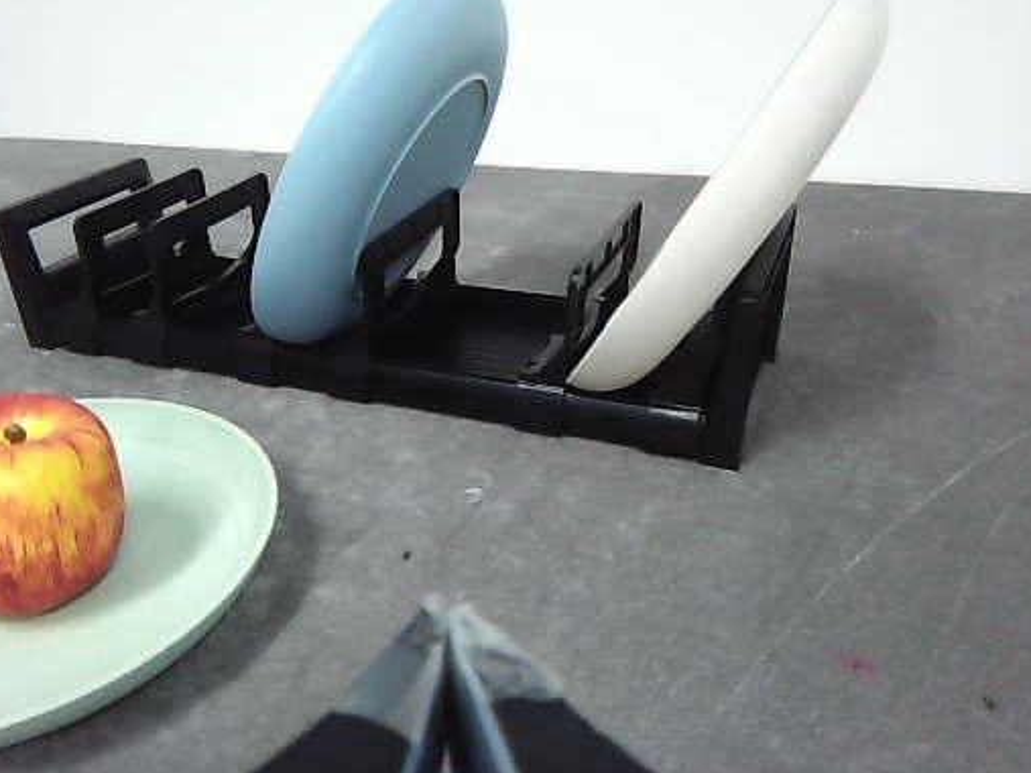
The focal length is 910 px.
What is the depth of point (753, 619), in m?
0.31
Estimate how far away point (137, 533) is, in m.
0.37
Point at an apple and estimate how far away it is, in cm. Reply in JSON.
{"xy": [11, 474], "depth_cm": 29.2}
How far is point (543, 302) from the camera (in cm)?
50.0
